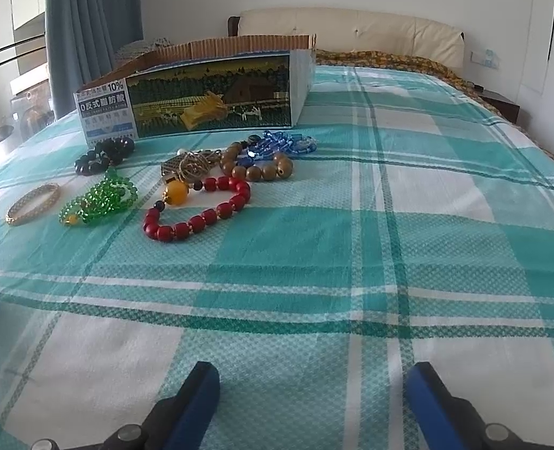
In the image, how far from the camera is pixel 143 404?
0.107 m

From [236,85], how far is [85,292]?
24.5 centimetres

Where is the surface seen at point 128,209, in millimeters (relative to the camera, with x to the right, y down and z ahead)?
(-111, -15, 230)

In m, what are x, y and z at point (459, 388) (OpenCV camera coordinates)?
(0.070, 0.061, 0.101)

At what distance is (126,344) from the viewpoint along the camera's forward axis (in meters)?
0.131

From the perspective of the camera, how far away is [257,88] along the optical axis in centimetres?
31.6

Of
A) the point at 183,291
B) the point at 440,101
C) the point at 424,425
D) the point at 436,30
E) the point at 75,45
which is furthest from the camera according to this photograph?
the point at 436,30

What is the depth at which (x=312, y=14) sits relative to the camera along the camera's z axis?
2016 millimetres

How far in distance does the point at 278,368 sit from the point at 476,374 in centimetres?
8.1

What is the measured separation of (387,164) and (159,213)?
0.182 metres

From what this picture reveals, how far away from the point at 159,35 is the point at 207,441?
2975mm

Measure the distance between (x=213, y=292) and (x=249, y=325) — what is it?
2.8 cm

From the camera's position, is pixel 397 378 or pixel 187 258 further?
pixel 187 258

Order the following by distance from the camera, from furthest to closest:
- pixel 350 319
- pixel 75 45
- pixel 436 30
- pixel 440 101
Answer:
pixel 436 30 → pixel 75 45 → pixel 440 101 → pixel 350 319

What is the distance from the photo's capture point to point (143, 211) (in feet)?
0.739

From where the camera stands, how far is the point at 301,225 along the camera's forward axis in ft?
0.638

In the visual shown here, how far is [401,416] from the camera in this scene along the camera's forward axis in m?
0.096

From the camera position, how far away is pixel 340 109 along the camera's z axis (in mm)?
393

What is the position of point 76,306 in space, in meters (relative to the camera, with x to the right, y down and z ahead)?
(-0.111, 0.039, 0.152)

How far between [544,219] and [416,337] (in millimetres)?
169

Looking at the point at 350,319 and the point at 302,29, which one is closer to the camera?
the point at 350,319

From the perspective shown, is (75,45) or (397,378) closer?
(397,378)

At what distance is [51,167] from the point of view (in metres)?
0.350
